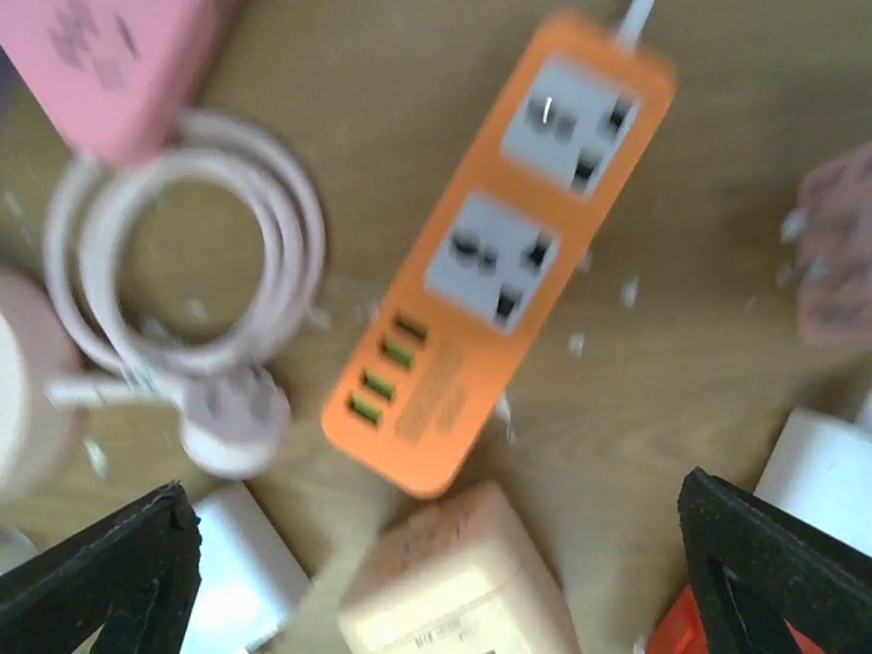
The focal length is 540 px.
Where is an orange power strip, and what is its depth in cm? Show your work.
Position in the image: (574, 121)
Edge pixels: (373, 468), (618, 43)
Span in the image = sqrt((618 - 373)^2 + (468 - 43)^2) = 491 px
Actual span: about 15.8 cm
Distance = focal length * actual span / span in the image = 540 * 15.8 / 491 = 17.4 cm
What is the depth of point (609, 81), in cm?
16.8
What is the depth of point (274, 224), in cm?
20.6
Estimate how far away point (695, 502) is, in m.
0.085
